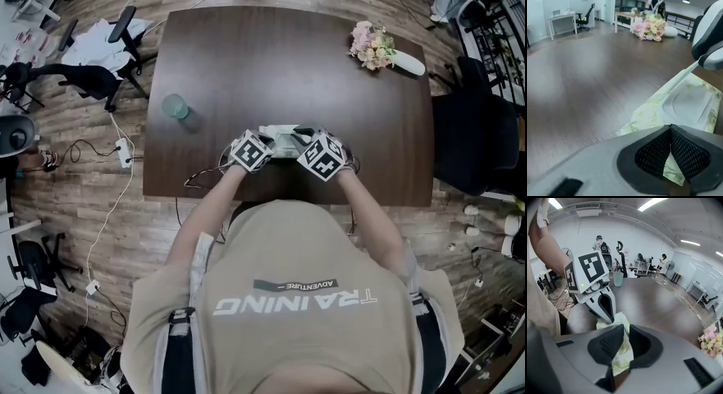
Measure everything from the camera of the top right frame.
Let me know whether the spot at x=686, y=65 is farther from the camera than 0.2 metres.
Yes.
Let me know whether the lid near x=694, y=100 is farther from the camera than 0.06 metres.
Yes.
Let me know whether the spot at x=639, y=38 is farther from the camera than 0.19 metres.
Yes.
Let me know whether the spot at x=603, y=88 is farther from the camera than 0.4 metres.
No.
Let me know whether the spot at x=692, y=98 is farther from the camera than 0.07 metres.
Yes.
